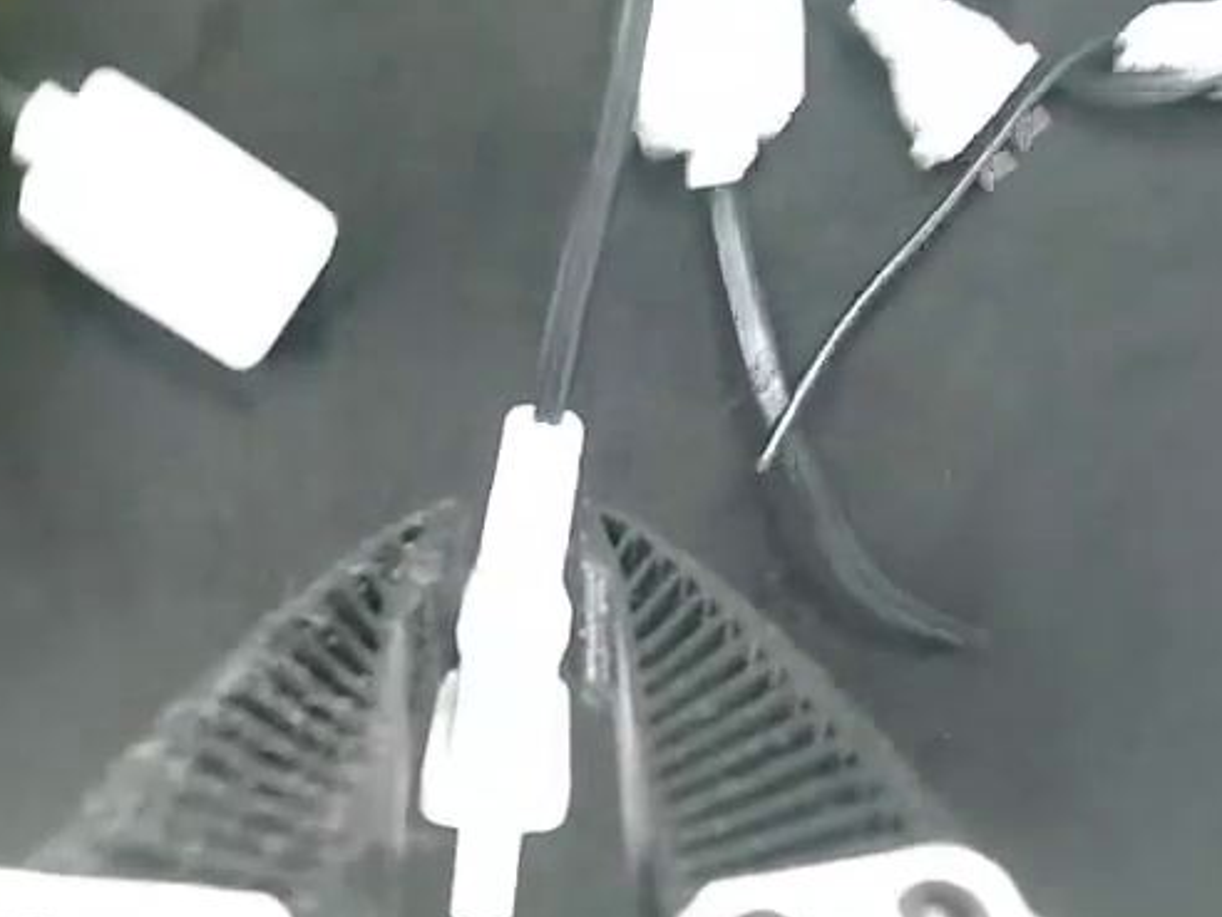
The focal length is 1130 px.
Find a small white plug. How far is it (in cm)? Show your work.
Pixel: (957, 63)
Opposite edges: (853, 8), (990, 118)
Apparent size = sqrt((990 - 853)**2 + (118 - 8)**2) = 176 px
Actual size ~ 4.0 cm
Depth = focal length * actual size / apparent size = 1130 * 4.0 / 176 = 25.7 cm
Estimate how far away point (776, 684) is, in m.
0.102
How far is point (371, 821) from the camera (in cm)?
9.0
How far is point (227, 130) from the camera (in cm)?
22.1
